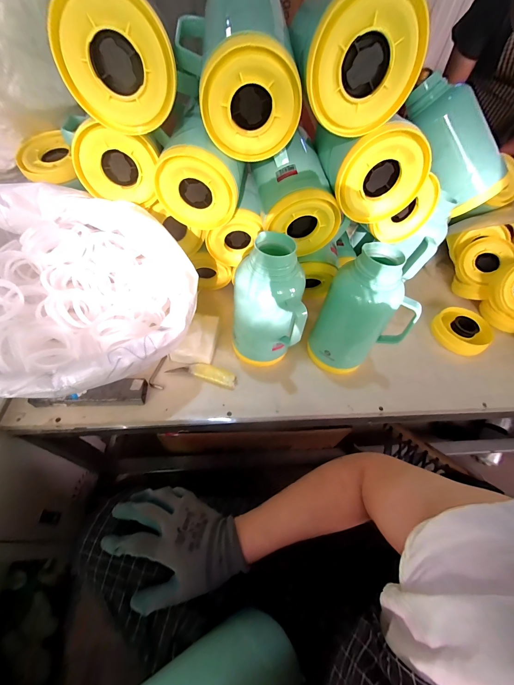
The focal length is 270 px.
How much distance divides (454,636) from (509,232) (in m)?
0.950

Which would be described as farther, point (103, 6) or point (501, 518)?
point (103, 6)

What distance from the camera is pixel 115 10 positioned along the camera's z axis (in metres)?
0.290

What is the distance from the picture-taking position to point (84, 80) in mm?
324

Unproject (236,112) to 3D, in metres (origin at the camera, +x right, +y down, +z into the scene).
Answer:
(-0.027, -0.314, 0.366)

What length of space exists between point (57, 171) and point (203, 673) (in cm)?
74.8

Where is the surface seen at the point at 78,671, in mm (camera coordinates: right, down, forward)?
(-412, 760, 619)

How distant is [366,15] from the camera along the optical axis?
0.286 meters

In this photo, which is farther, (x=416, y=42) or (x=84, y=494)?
(x=84, y=494)

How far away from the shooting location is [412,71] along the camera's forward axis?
0.324m

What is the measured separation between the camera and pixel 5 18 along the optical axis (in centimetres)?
40.7

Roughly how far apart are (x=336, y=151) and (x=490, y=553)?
50.9 cm

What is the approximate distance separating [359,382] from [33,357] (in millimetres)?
596

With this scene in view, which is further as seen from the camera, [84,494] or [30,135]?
[84,494]

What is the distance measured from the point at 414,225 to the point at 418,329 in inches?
10.91

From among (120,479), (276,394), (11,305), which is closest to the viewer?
(11,305)

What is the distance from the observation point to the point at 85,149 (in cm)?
41.3

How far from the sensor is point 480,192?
0.591m

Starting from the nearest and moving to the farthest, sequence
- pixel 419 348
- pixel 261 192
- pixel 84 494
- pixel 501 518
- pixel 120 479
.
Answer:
1. pixel 501 518
2. pixel 261 192
3. pixel 419 348
4. pixel 84 494
5. pixel 120 479

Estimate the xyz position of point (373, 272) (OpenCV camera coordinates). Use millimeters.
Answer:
(190, -113, 436)

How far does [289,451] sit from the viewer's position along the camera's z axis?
3.064 ft

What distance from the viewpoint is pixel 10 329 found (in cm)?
36.3

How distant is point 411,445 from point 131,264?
2.519 ft
